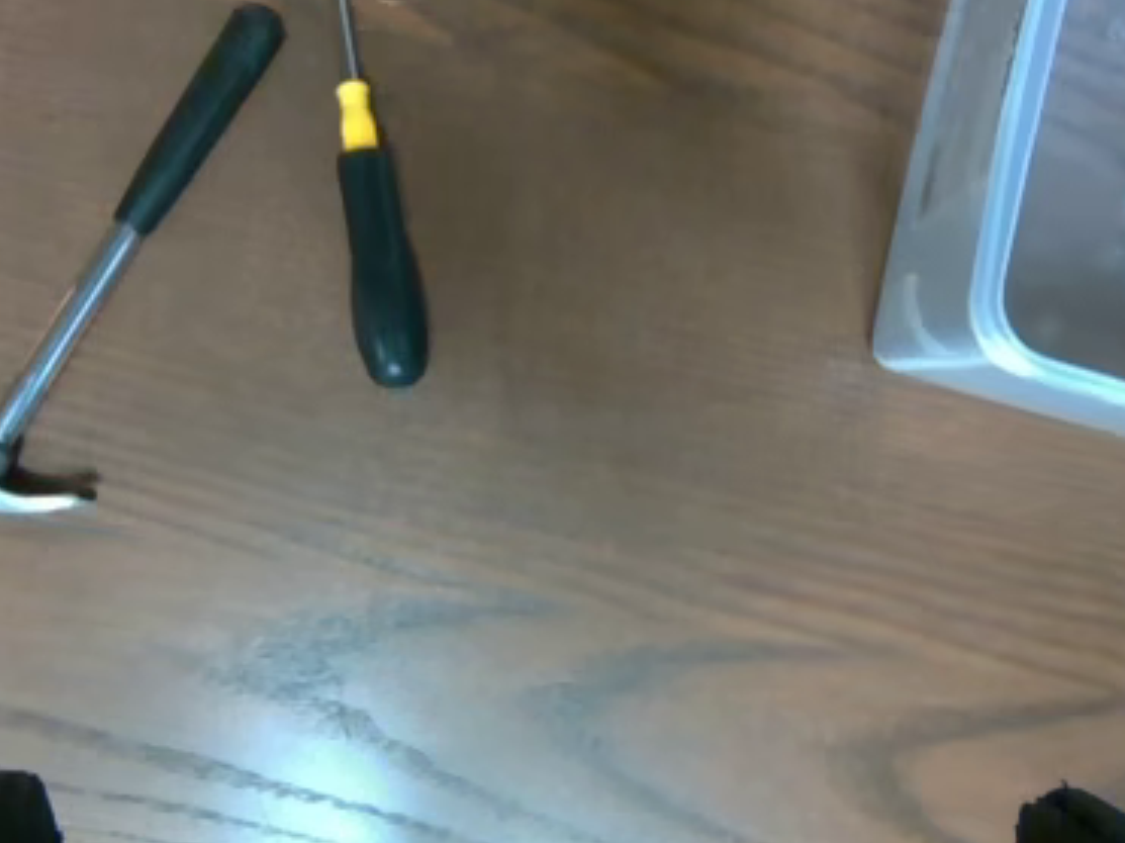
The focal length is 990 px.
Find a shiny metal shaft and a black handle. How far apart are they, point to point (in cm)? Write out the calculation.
Shiny metal shaft: pixel (104, 271), depth ≈ 31.9 cm
Black handle: pixel (235, 65), depth ≈ 31.7 cm
Difference across the image ≈ 7.9 cm
Depth difference = 31.9 - 31.7 = 0.2 cm
Straight-line distance = sqrt(difference across the image^2 + depth difference^2) = sqrt(7.9^2 + 0.2^2) = 7.9 cm
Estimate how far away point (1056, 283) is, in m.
0.348
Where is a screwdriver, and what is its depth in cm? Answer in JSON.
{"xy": [389, 289], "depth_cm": 31.6}
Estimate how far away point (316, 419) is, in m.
0.328
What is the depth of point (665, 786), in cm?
34.0
